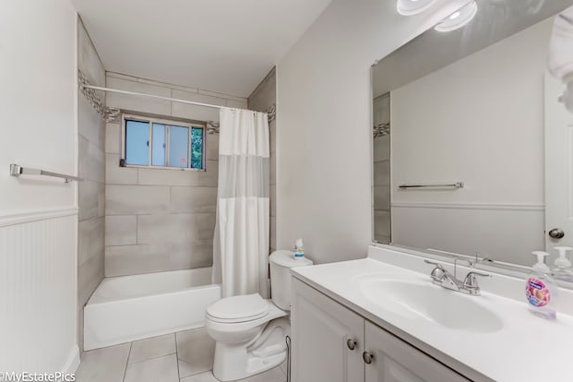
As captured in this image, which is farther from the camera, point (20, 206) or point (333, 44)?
point (333, 44)

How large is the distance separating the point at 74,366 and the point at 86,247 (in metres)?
0.76

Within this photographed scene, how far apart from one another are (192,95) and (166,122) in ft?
1.37

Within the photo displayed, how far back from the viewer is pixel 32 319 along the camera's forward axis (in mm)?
1160

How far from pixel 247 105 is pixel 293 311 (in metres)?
2.68

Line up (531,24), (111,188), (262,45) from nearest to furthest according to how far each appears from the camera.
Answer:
(531,24) → (262,45) → (111,188)

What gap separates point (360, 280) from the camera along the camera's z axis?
104 centimetres

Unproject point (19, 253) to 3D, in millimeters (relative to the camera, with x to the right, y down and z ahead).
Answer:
(-1060, 248, 1053)

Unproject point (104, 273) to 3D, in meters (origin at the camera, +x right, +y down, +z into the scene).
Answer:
(-1.77, 0.80, 2.56)

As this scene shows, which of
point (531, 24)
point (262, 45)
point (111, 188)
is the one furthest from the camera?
point (111, 188)

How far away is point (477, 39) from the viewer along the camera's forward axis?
3.11ft

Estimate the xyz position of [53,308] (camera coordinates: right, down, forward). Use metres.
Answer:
(-1.22, 0.62, 1.39)

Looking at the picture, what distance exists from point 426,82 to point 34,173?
1.69 metres

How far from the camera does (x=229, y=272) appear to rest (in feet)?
7.30

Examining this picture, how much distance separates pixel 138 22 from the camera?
74.3 inches

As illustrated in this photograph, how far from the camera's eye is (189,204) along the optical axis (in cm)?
296

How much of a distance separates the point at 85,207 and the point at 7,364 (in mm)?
1175

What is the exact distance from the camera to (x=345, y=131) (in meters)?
1.56

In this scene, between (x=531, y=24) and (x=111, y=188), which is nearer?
(x=531, y=24)

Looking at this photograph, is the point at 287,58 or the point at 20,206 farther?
the point at 287,58

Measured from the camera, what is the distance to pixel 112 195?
8.57 feet

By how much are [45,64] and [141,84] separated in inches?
60.2

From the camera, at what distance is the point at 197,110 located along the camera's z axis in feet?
9.71
